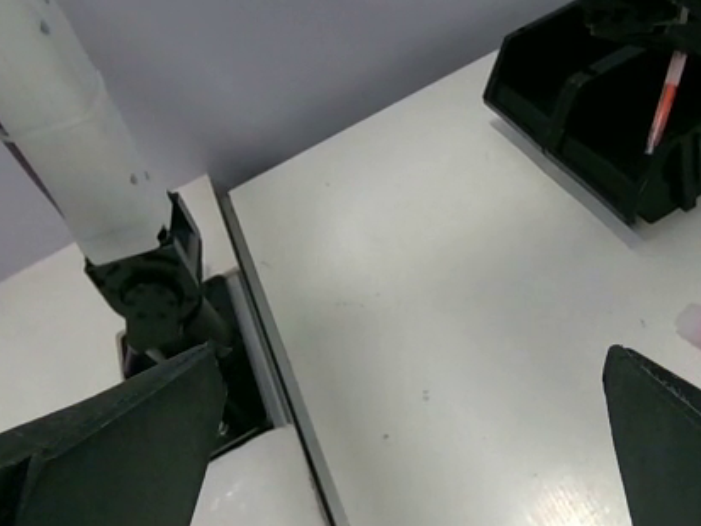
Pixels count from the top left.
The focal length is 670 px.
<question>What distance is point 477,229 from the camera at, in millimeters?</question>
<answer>569 millimeters</answer>
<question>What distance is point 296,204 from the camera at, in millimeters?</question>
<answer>703 millimeters</answer>
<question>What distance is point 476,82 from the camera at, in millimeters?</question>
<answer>736 millimeters</answer>
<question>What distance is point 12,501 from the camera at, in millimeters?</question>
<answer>82 millimeters</answer>
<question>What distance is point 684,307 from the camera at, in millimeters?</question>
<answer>419 millimeters</answer>
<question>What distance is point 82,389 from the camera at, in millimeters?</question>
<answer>622 millimeters</answer>
